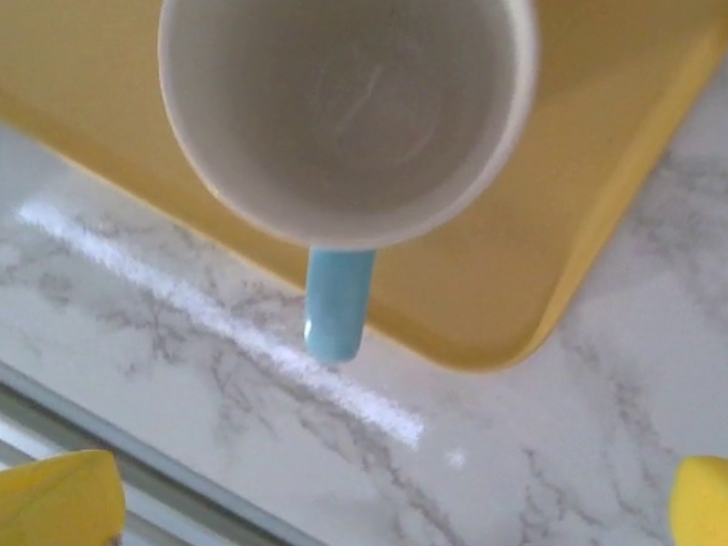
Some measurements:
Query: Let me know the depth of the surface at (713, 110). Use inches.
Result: It's about 8.7 inches away.
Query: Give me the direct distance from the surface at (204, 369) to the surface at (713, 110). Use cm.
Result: 22.8 centimeters or so.
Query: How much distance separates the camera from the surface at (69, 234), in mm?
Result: I'd say 251 millimeters.
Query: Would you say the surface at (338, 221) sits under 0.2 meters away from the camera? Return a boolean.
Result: true
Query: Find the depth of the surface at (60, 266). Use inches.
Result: The depth is 10.0 inches.
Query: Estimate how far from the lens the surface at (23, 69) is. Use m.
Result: About 0.236 meters.
